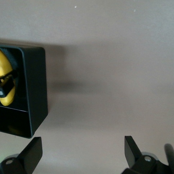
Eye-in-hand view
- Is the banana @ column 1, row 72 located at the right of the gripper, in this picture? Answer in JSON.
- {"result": false}
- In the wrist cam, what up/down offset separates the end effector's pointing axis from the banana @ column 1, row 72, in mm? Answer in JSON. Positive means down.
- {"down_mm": -75}
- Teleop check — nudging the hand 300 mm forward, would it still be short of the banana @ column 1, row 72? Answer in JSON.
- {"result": false}
